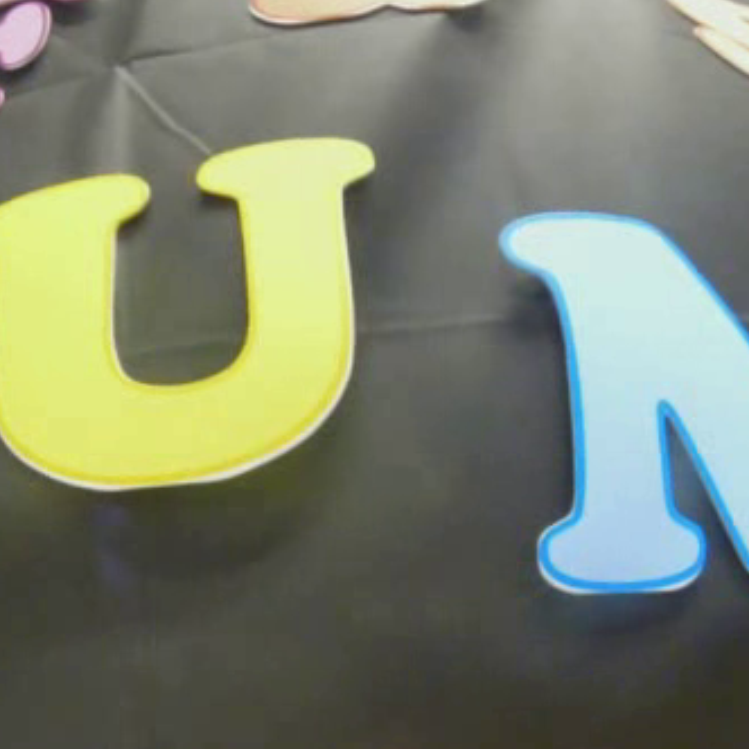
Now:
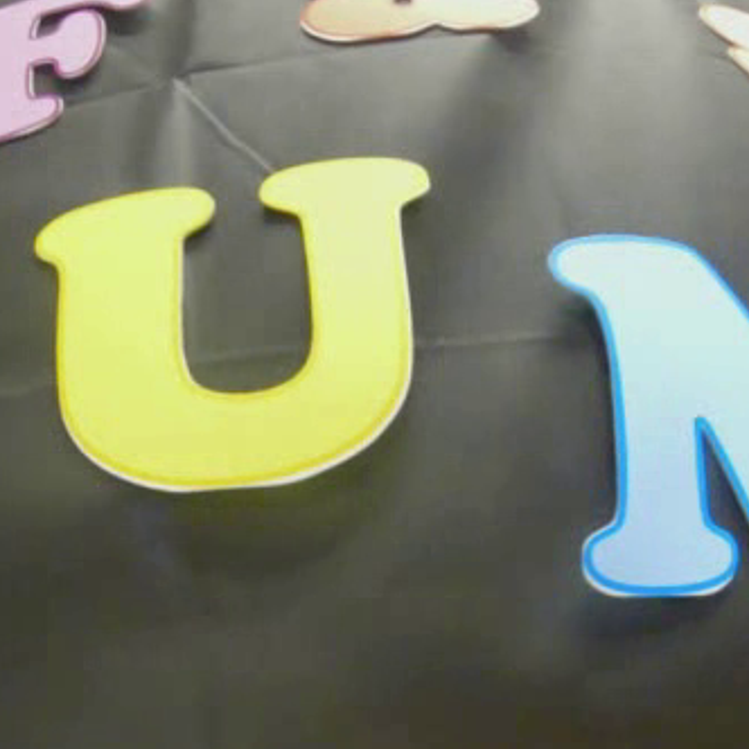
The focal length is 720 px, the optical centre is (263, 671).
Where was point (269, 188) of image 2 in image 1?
[207, 172]
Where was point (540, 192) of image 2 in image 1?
[493, 171]
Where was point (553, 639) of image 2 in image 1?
[515, 640]
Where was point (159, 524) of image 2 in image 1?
[96, 525]
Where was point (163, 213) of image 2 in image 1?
[97, 200]
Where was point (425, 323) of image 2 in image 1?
[368, 307]
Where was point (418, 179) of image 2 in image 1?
[362, 158]
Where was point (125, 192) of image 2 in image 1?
[60, 181]
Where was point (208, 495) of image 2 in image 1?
[142, 493]
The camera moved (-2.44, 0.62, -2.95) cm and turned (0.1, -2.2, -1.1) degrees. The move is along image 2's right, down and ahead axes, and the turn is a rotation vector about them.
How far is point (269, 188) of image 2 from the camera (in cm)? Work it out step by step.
Same point in image 1: (207, 172)
Lens distortion: too large to triangulate
Depth by eye ≈ 50.4 cm
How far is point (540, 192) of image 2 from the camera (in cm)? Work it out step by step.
Same point in image 1: (493, 171)
Lens distortion: too large to triangulate
Depth by eye ≈ 46.4 cm
